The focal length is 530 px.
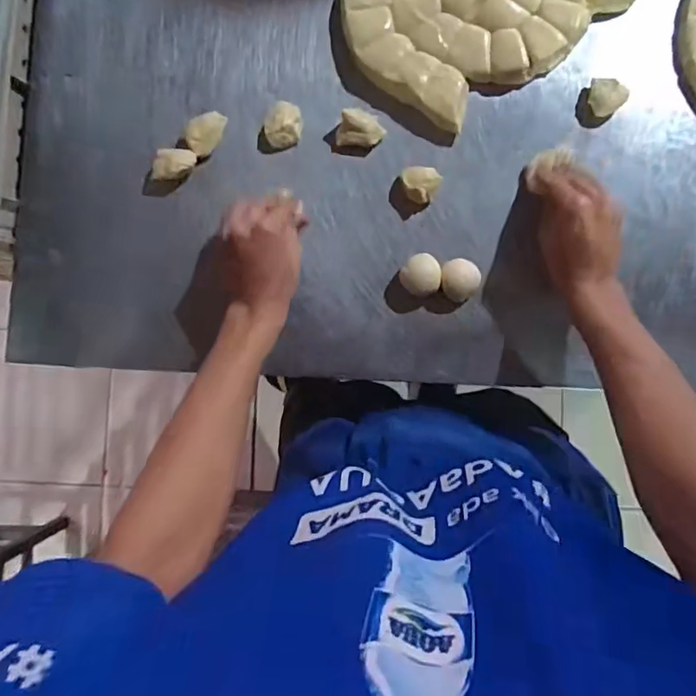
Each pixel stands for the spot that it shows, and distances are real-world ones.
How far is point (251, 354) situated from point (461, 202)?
0.273 metres

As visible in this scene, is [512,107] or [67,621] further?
[512,107]

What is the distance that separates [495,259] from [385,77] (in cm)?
22.7

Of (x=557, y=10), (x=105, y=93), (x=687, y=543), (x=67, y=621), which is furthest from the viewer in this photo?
(x=105, y=93)

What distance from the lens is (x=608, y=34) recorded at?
0.527m

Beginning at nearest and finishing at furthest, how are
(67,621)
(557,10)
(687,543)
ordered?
(67,621), (687,543), (557,10)

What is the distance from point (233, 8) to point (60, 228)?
0.310 meters

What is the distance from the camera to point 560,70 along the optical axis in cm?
53.6

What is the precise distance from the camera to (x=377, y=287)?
0.567 meters

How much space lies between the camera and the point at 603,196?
456 mm

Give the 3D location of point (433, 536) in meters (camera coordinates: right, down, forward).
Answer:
(0.055, 0.115, 0.342)

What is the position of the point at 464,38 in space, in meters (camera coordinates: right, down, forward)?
(0.124, -0.331, 0.526)

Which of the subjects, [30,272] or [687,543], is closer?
[687,543]

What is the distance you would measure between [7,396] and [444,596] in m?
1.676

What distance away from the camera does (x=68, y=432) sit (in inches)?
65.18

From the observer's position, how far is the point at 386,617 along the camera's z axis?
0.251 metres

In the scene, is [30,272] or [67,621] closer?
[67,621]

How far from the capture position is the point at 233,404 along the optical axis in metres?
0.464

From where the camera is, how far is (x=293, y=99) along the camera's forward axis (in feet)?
1.870

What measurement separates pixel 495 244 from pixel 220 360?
30.0 cm

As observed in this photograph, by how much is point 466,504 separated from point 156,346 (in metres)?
0.373

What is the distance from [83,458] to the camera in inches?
61.50

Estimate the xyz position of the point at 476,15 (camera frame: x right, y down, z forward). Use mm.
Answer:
(138, -358, 525)
